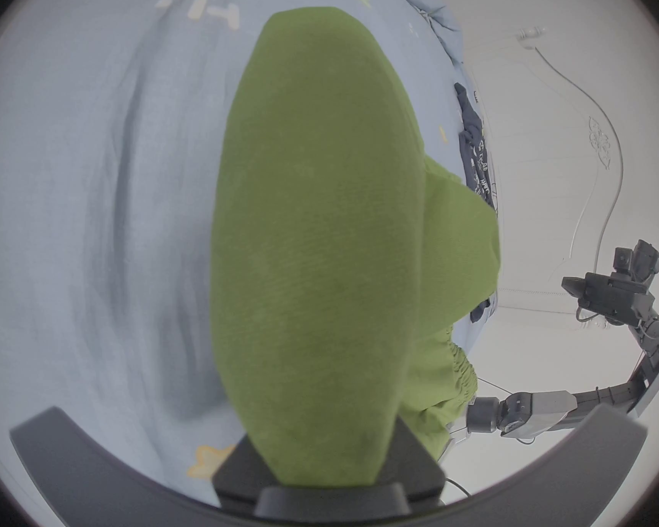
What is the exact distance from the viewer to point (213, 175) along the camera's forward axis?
0.223 ft

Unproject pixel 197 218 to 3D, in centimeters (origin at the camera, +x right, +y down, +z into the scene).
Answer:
(-5.1, -1.7, 6.6)

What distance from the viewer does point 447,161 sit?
25.5cm

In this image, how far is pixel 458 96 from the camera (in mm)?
359

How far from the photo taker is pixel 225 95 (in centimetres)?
6.5

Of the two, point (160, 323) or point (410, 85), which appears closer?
point (160, 323)

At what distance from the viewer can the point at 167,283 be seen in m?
0.061

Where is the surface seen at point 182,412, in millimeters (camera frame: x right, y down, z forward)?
(-65, 67, 62)

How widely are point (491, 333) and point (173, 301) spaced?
94.5cm

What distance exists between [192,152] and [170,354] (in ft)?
0.266

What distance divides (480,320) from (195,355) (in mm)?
705

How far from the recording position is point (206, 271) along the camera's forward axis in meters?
0.070

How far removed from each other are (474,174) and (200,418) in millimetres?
631

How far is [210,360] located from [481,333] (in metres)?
0.820

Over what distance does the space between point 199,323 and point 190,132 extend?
0.078m

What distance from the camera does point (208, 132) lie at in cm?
6.4

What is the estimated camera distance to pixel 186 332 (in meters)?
0.066

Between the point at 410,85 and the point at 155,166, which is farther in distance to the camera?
the point at 410,85

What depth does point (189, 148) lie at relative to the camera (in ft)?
0.197

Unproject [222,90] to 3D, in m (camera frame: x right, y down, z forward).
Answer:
(-0.049, -0.078, 0.063)
